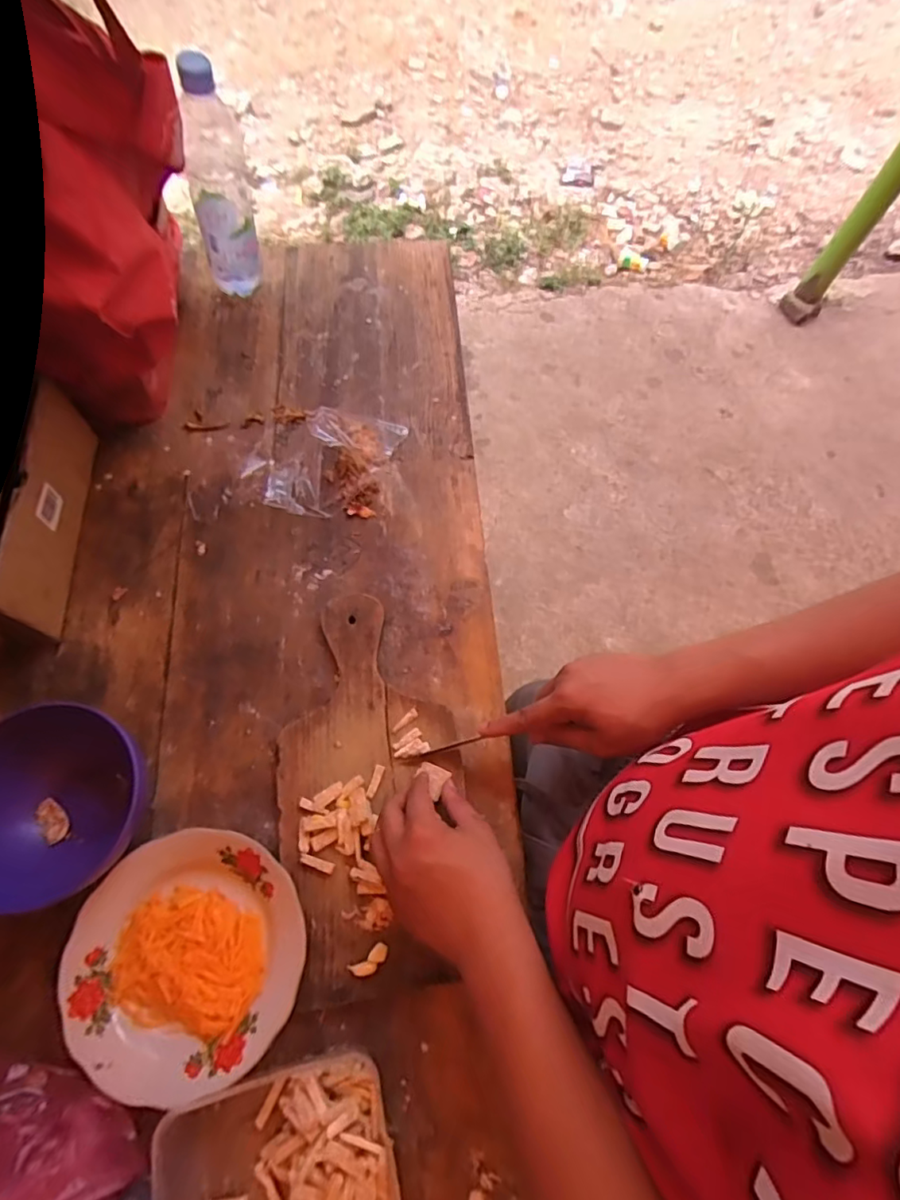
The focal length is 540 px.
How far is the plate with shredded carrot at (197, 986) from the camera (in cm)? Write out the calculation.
Edge pixels: (181, 830), (181, 1109)
True span ≈ 22.3 cm
Span in pixels = 1109 - 830 = 279 px
Distance from the camera = focal length × true span / span in pixels = 540 × 22.3 / 279 = 43.2 cm
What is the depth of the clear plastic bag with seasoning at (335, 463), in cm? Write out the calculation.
Edge pixels: (267, 462), (381, 487)
True span ≈ 12.7 cm
Span in pixels = √((381 - 267)² + (487 - 462)²) = 117 px
Distance from the camera = focal length × true span / span in pixels = 540 × 12.7 / 117 = 58.6 cm
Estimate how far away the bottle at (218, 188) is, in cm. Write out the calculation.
Edge pixels: (193, 50), (240, 297)
True span ≈ 28.0 cm
Span in pixels = √((240 - 193)² + (297 - 50)²) = 251 px
Distance from the camera = focal length × true span / span in pixels = 540 × 28.0 / 251 = 60.2 cm
